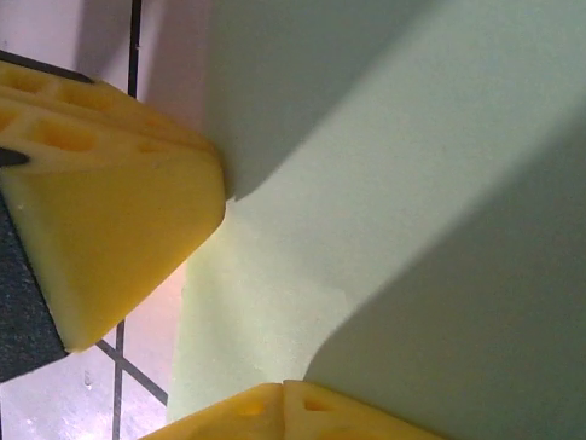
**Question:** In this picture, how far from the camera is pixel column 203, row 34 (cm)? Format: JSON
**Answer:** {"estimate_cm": 9.7}

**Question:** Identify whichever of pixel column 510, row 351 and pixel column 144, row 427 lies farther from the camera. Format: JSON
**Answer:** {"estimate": "pixel column 144, row 427"}

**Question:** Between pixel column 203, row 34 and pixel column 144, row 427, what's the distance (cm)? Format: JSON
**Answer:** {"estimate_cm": 10.6}

